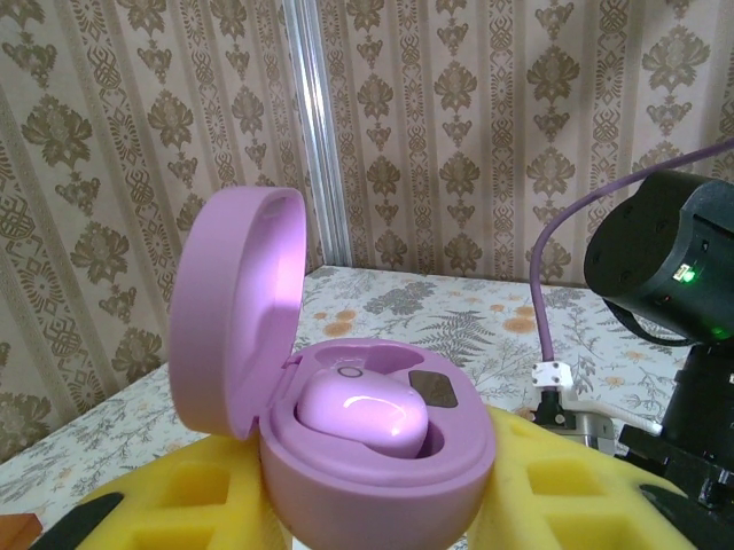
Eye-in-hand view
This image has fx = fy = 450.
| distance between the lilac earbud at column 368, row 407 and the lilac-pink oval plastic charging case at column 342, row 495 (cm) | 1.5 |
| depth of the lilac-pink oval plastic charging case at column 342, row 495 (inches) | 2.6 |
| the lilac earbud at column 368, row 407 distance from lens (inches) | 3.0 |
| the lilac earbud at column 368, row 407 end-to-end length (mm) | 23 |
